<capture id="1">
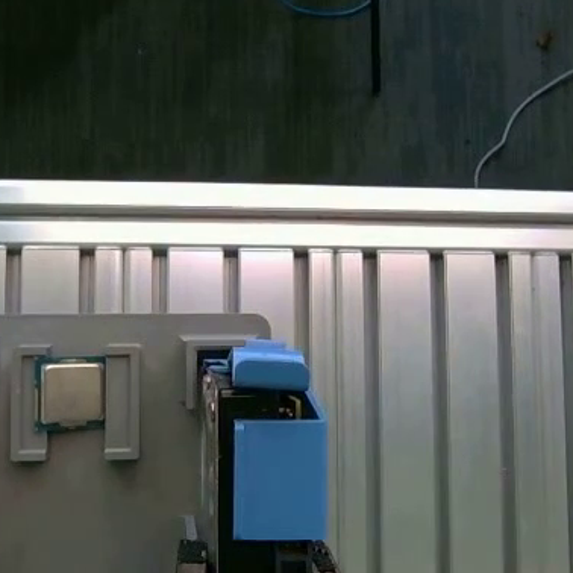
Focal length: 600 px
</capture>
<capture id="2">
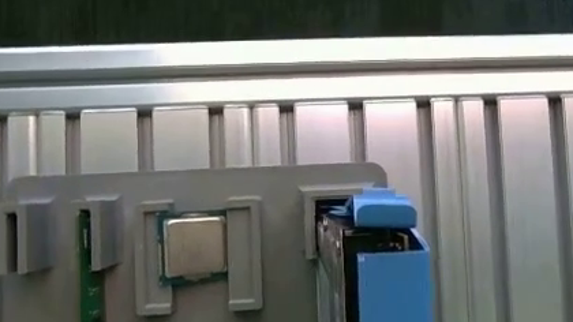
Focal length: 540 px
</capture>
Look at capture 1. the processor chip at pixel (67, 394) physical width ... 3.2 cm
